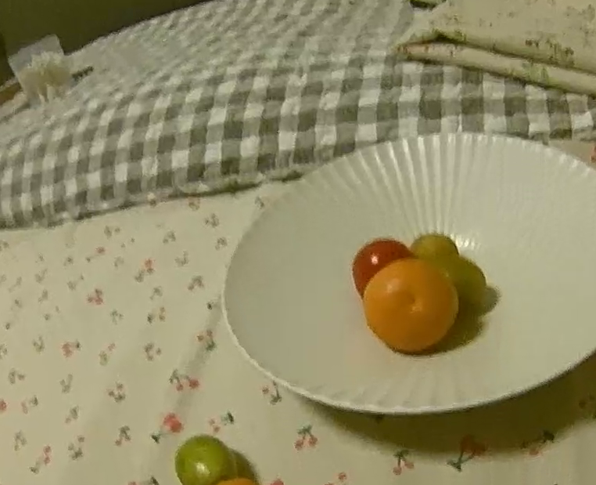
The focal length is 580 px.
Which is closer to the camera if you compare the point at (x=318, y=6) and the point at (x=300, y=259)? The point at (x=300, y=259)
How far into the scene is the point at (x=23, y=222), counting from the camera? 55.0 cm
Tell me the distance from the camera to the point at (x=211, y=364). 31.8 cm
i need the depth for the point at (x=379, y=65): 45.6 cm
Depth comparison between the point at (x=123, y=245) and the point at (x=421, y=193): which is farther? The point at (x=123, y=245)
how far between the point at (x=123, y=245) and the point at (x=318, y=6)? 41.7 cm
